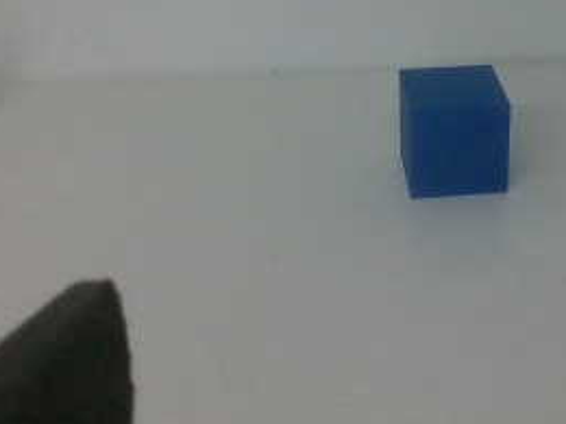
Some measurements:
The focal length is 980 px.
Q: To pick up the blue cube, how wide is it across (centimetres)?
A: 5.3 centimetres.
